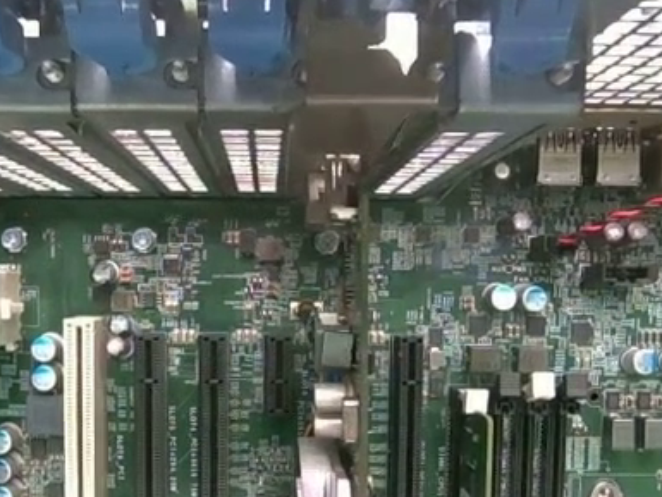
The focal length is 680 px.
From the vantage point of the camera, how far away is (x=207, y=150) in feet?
0.470

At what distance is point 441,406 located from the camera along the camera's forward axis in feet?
0.721

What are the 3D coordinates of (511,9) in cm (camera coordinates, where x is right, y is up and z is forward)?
(2.5, 3.3, 10.1)

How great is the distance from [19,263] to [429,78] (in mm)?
153

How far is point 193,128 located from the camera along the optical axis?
0.122 m

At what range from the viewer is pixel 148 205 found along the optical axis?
215mm

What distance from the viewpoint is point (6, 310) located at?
19.3 centimetres

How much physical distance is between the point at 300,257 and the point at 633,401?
4.68 inches

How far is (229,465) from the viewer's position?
21.2 cm

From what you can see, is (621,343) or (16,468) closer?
(16,468)

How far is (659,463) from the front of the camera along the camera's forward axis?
22.5 cm

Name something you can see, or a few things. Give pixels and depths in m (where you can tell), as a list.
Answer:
- single gpu [331,466]
- motherboard [222,276]: 0.216 m

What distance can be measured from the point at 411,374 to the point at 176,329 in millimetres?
76

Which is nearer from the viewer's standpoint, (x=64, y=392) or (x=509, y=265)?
(x=64, y=392)

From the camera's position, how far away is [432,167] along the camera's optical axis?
0.165m

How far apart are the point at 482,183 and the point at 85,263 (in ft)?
0.427

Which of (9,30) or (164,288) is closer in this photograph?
(9,30)

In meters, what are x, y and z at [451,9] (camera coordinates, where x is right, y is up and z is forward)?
(0.019, 0.038, 0.114)
